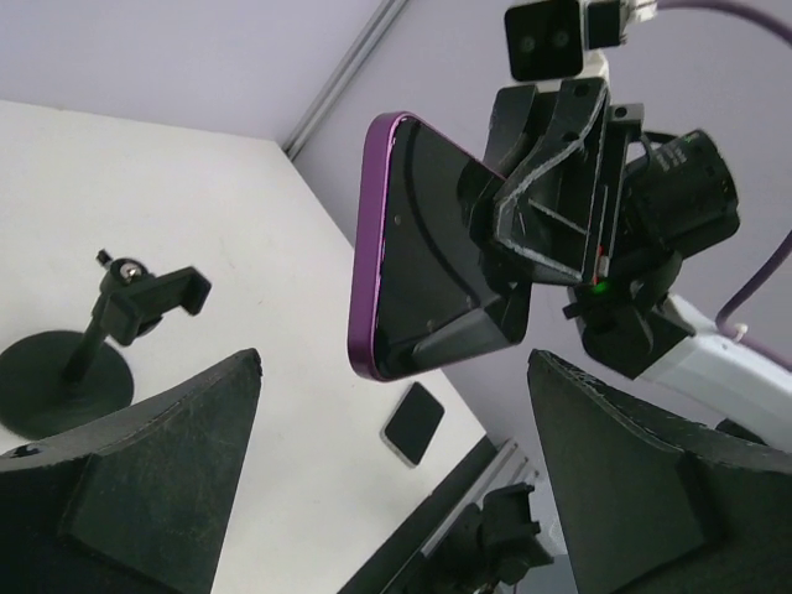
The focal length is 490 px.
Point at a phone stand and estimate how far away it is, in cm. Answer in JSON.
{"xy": [64, 378], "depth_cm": 42.5}
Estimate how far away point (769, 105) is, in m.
0.615
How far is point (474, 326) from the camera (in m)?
0.177
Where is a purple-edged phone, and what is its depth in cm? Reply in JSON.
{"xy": [433, 306], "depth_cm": 14.8}
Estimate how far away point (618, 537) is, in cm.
8.9
